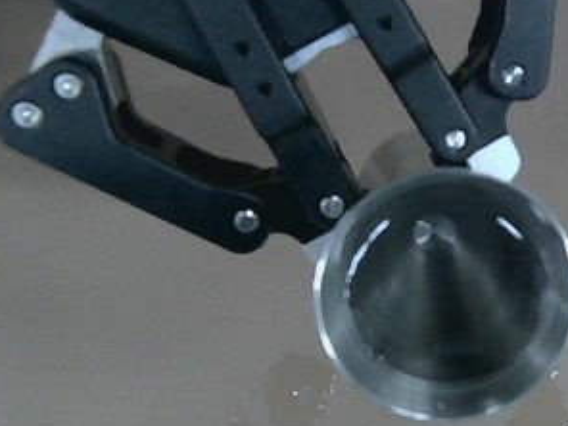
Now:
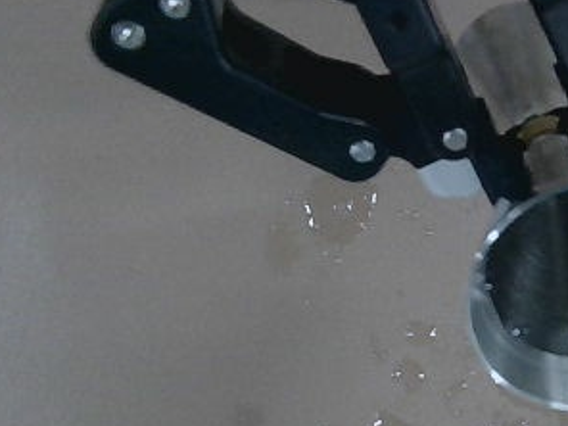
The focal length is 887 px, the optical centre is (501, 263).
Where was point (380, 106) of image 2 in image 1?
[270, 198]
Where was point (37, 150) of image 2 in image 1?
[6, 363]
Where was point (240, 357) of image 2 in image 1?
out of view
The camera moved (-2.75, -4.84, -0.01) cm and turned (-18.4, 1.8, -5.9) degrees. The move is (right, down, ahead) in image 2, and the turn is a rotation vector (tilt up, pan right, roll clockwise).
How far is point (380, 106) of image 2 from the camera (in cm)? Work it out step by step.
In image 1: (270, 198)
Lens distortion: small
Without the rotation = (270, 198) rotated by (18.4, -1.8, 5.9) degrees = (243, -136)
Disparity in y = -136 - 106 = -242 px
Pixels from centre = -136 - 263 = -399 px
Depth = (focal length * move down - pixels from centre * move ahead) / disparity = (887 * (-4.84) - (-399) * (-0.01)) / (-242) = (-4293.08 - 3.99) / (-242) = -4297.07 / (-242) = 17.8 cm
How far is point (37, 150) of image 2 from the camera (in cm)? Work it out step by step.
In image 1: (6, 363)
Lens distortion: small
Without the rotation = (6, 363) rotated by (18.4, -1.8, 5.9) degrees = (-37, 19)
Disparity in y = 19 - 150 = -131 px
Pixels from centre = 19 - 263 = -244 px
Depth = (focal length * move down - pixels from centre * move ahead) / disparity = (887 * (-4.84) - (-244) * (-0.01)) / (-131) = (-4293.08 - 2.44) / (-131) = -4295.52 / (-131) = 32.8 cm
